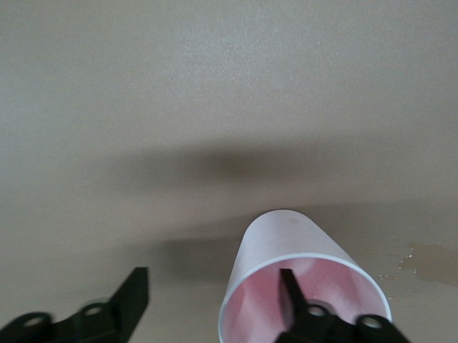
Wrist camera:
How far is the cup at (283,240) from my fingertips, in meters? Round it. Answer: 0.06
